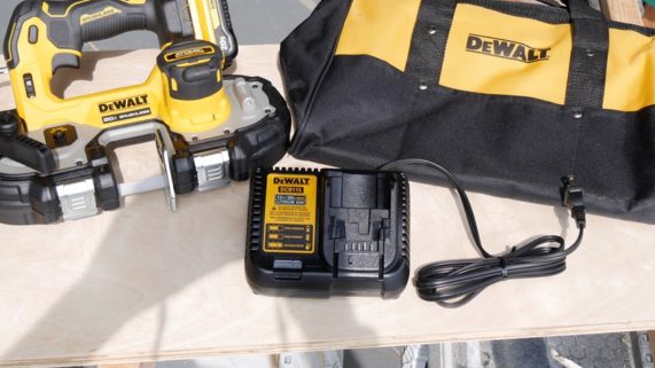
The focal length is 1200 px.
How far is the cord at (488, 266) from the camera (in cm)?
123.1
